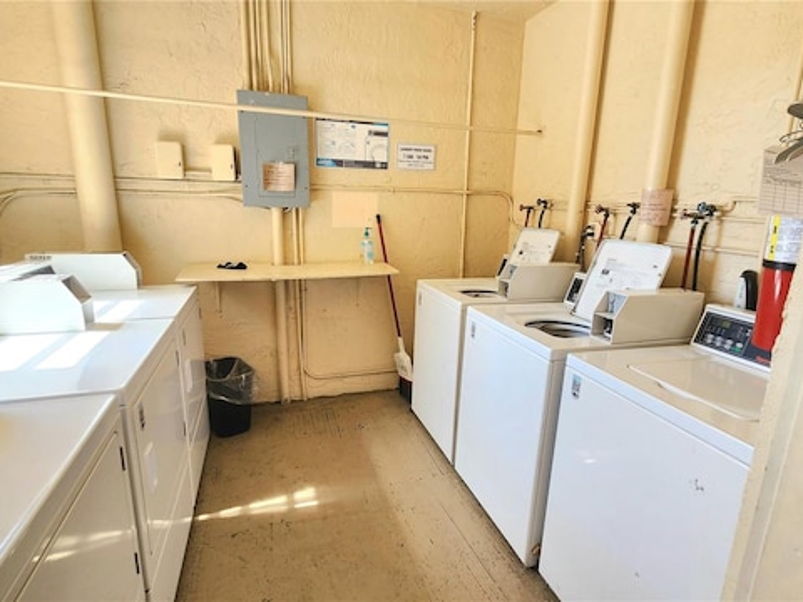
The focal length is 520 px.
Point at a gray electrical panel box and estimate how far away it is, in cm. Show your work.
Location: (275, 151)
Endpoints: (266, 92), (281, 206)
Apparent size = sqrt((281 - 266)^2 + (206 - 92)^2) = 115 px
True size: about 69.9 cm
Distance = focal length * true size / apparent size = 520 * 69.9 / 115 = 316.1 cm
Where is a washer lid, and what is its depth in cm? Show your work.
Location: (710, 383)
Endpoints: (629, 363), (763, 397)
Apparent size = sqrt((763 - 629)^2 + (397 - 363)^2) = 138 px
True size: about 46.5 cm
Distance = focal length * true size / apparent size = 520 * 46.5 / 138 = 175.2 cm
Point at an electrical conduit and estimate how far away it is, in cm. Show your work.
Location: (467, 136)
Endpoints: (460, 276), (474, 12)
Apparent size = sqrt((474 - 460)^2 + (276 - 12)^2) = 264 px
True size: about 179.2 cm
Distance = focal length * true size / apparent size = 520 * 179.2 / 264 = 353.0 cm
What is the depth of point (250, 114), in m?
3.080
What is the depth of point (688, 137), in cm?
241.1
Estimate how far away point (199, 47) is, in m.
3.005
